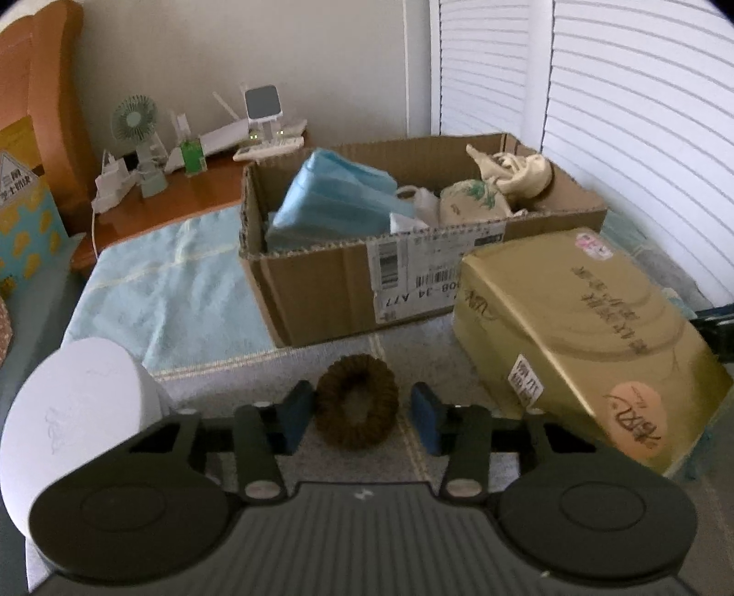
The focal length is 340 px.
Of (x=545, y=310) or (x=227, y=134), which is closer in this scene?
(x=545, y=310)

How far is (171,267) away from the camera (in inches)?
10.61

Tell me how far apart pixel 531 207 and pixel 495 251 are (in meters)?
0.131

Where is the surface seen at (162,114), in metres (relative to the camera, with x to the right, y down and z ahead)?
(-0.492, -0.476, 0.630)

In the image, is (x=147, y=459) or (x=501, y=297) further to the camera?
(x=501, y=297)

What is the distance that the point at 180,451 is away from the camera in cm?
6.9

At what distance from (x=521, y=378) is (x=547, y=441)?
0.205 feet

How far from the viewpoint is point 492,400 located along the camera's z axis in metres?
0.161

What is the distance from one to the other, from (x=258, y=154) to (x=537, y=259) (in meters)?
0.569

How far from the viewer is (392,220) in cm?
18.1

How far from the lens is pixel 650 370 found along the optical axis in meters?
0.096

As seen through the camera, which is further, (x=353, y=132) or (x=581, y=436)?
(x=353, y=132)

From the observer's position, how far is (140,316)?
0.228 meters

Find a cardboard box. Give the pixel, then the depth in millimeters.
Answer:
(330,284), 166 millimeters

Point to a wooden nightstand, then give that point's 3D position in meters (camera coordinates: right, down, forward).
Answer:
(184, 184), at (-0.344, -0.240, 0.562)

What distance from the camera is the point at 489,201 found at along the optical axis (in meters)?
0.234

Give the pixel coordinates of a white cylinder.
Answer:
(78, 422)

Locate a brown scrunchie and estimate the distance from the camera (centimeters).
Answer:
(357, 406), 16.1 centimeters

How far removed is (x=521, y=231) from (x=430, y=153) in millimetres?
133

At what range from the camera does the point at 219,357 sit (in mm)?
196

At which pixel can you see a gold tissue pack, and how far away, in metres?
(587, 344), 0.110 metres

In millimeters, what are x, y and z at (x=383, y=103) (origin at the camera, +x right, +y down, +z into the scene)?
(54, -534, 777)
